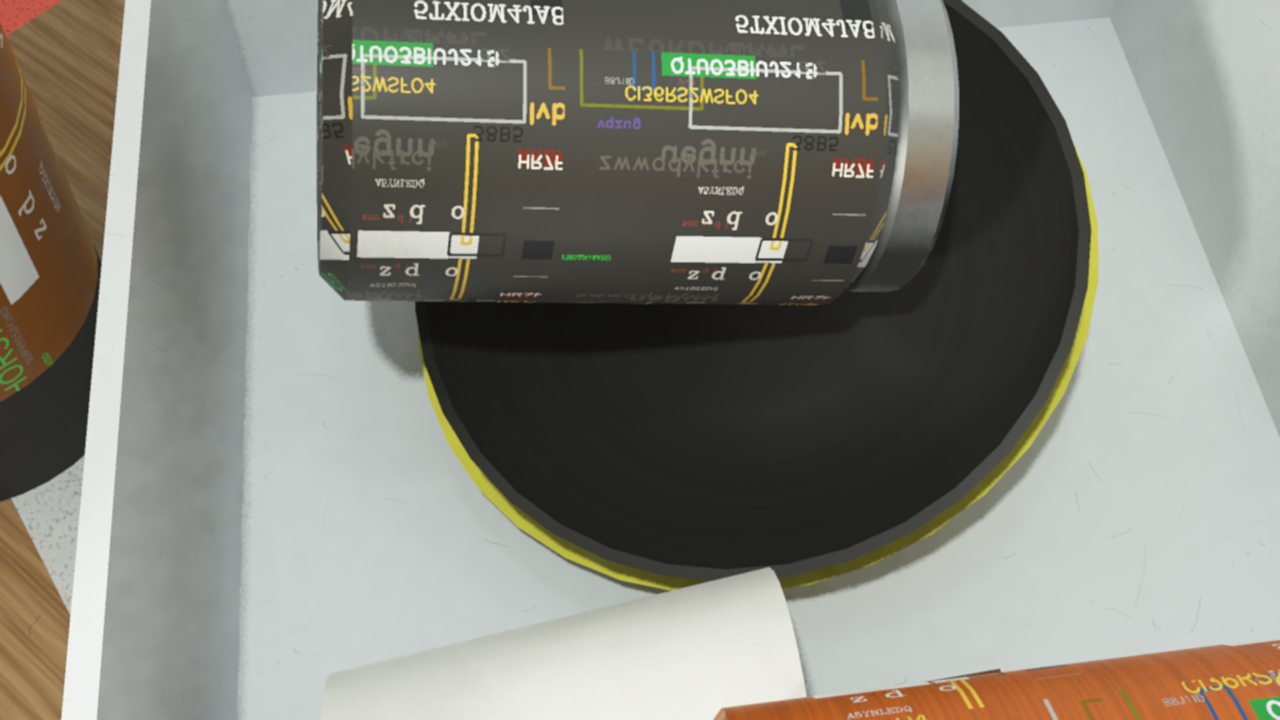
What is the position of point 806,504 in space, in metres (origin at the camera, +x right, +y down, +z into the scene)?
(0.042, 0.037, 0.435)

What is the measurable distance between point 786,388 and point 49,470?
20.5cm

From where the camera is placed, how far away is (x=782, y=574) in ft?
1.339

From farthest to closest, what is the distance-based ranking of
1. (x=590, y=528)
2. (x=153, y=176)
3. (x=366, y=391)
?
(x=366, y=391) > (x=590, y=528) > (x=153, y=176)

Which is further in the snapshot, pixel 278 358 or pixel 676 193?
pixel 278 358

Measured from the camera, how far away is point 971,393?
1.422 ft

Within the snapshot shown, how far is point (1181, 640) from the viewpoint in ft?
1.445

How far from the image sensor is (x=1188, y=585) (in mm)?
450

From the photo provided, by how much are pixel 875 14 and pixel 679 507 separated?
135 mm

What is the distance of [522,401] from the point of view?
45.8cm

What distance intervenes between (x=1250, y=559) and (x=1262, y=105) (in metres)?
0.123

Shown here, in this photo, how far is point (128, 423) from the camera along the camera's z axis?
0.351 m

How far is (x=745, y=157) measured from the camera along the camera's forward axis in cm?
38.1

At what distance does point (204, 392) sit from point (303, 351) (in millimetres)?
68

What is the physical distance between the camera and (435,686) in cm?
35.8

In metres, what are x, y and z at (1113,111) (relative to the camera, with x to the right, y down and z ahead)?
(0.153, -0.080, 0.551)

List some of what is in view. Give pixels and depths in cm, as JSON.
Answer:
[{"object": "jar", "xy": [631, 148], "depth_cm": 37.6}]

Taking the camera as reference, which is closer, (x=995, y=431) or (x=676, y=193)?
(x=676, y=193)
